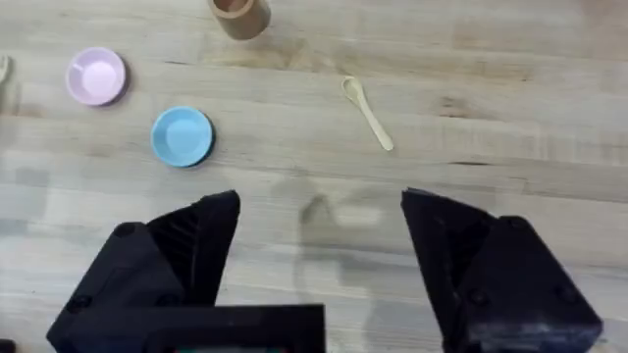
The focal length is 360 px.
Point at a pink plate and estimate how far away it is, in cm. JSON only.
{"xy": [96, 75], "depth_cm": 47.9}
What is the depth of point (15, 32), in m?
0.495
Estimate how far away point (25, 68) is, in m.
0.489
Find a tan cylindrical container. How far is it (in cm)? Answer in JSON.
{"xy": [240, 16], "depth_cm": 42.7}
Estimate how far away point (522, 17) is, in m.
0.472
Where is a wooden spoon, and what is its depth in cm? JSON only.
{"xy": [368, 112], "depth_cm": 46.1}
